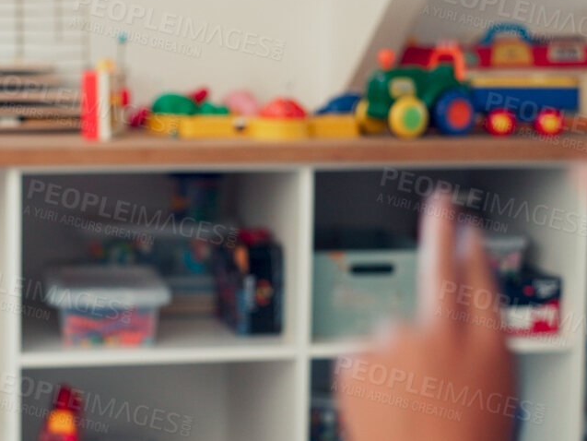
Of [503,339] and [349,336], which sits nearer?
[503,339]

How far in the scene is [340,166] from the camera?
2.36m

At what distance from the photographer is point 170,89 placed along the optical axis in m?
2.71

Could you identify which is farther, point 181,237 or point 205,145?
point 181,237

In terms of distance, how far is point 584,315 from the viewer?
2.42m

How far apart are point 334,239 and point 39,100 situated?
63cm

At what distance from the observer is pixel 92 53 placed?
8.81 feet

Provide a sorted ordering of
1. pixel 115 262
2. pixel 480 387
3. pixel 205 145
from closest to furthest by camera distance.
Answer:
1. pixel 480 387
2. pixel 205 145
3. pixel 115 262

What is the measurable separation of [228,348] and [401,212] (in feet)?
2.27

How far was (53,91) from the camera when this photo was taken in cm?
246

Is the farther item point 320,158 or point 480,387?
point 320,158

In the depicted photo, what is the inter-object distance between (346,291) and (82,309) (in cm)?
47

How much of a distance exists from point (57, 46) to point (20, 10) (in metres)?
0.10

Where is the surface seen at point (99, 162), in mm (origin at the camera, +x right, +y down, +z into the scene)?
(-314, -93, 2144)

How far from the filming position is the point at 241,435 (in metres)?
2.71

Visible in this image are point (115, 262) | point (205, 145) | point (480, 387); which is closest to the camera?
point (480, 387)

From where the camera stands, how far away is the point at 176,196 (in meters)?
2.73

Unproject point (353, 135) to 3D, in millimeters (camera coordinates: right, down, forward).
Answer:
(101, -147, 2346)

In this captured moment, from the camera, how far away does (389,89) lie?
2.36 metres

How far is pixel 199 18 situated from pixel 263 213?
1.52 ft

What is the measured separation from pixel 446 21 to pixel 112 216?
2.61 ft

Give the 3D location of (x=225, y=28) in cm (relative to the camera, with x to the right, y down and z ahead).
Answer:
(-14, -39, 274)

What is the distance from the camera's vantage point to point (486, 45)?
265cm
